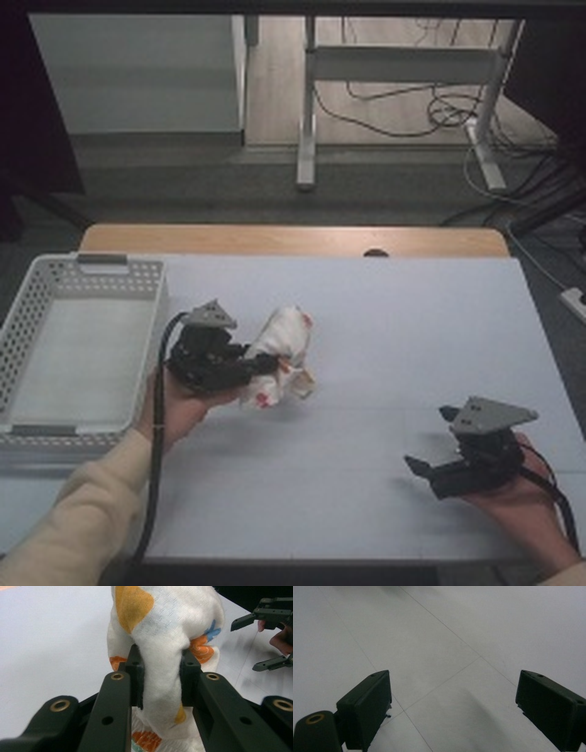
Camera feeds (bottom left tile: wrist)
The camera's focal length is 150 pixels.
From the viewpoint of this photo, the point at column 199, row 717 is 3.2 in away.
From the viewpoint of this photo, the point at column 150, row 727 is 4.0 in away.
From the viewpoint of this photo, the white cloth at column 162, row 655 is 3.3 in away.
From the viewpoint of this photo, the point at column 86, row 632 is 9.4 in away.
